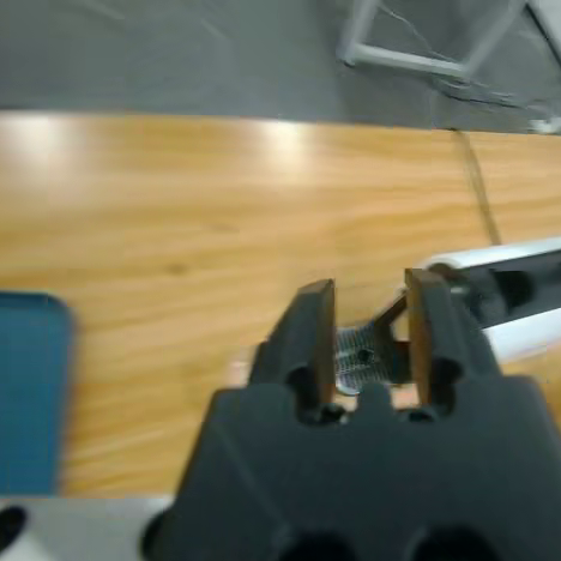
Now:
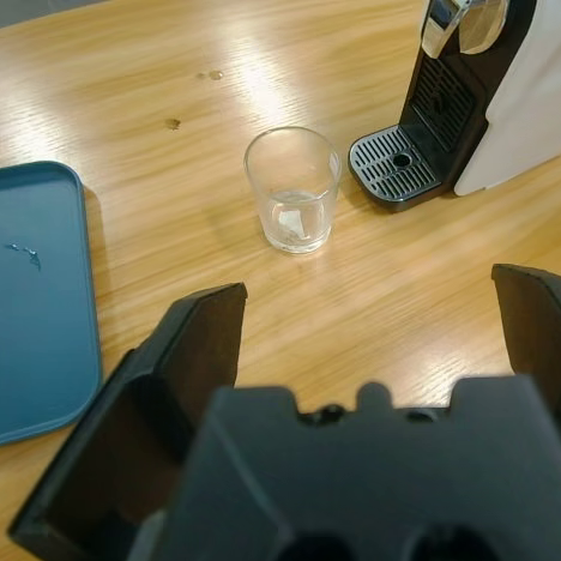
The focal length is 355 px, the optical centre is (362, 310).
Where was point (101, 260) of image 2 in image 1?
[74, 400]
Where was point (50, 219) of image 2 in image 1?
[38, 350]
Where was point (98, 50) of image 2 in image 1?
[127, 176]
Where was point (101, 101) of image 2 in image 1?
[117, 232]
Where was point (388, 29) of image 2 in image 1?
[389, 212]
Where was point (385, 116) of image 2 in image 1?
[363, 304]
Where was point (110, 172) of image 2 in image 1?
[107, 309]
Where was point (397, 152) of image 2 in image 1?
[363, 347]
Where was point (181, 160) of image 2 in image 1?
[175, 309]
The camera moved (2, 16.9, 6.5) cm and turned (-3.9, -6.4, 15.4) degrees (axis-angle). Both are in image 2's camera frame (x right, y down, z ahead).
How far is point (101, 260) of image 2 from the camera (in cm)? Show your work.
Same point in image 1: (74, 400)
Lens distortion: small
Corrected for the turn = (74, 400) rotated by (3.9, 6.4, -15.4) degrees = (166, 430)
Parallax in y = 430 − 260 = 170 px
Pixels from centre = 430 − 310 = 120 px
Depth = (focal length × move down − pixels from centre × move ahead) ÷ parallax = (355 × 16.9 − 120 × 6.5) ÷ 170 = (5999.5 − 780) ÷ 170 = 5219.5 ÷ 170 = 30.7 cm
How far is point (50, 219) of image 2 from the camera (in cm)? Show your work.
Same point in image 1: (38, 350)
Lens distortion: small
Corrected for the turn = (38, 350) rotated by (3.9, 6.4, -15.4) degrees = (124, 395)
Parallax in y = 395 − 219 = 176 px
Pixels from centre = 395 − 310 = 85 px
Depth = (focal length × move down − pixels from centre × move ahead) ÷ parallax = (355 × 16.9 − 85 × 6.5) ÷ 176 = (5999.5 − 552.5) ÷ 176 = 5447 ÷ 176 = 30.9 cm
